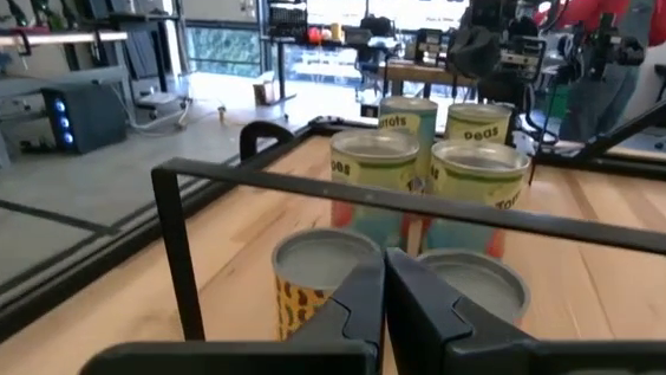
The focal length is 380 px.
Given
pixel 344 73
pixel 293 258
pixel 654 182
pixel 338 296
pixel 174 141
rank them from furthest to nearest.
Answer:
pixel 344 73 → pixel 174 141 → pixel 654 182 → pixel 293 258 → pixel 338 296

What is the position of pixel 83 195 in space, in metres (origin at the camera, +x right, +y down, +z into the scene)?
(-1.562, 0.053, 2.426)

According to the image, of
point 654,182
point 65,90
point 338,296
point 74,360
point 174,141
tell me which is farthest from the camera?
point 174,141

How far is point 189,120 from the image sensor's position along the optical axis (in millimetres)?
4059

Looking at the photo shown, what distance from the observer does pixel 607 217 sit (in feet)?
1.632

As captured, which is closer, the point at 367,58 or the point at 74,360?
the point at 74,360

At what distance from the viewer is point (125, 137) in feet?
11.353

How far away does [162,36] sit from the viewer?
4.231 meters

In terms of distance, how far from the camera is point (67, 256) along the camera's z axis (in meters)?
1.827

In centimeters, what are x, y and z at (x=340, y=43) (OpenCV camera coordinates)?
(8.7, -159.8, 428.4)

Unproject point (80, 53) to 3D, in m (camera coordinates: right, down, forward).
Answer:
(-2.319, -1.227, 3.602)

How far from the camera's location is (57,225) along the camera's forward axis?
6.848ft

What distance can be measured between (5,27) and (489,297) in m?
3.782

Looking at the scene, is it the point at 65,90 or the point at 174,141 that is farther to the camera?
the point at 174,141

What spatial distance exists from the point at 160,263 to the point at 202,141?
10.645 feet

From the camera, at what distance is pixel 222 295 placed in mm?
344

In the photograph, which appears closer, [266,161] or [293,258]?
[293,258]

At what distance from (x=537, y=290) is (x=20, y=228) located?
2498 millimetres

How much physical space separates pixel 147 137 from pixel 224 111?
98.6 centimetres

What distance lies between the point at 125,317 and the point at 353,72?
4699 millimetres

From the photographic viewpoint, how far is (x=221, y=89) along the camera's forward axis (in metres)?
5.021

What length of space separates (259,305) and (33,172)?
3.157 m

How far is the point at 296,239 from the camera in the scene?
0.237 meters
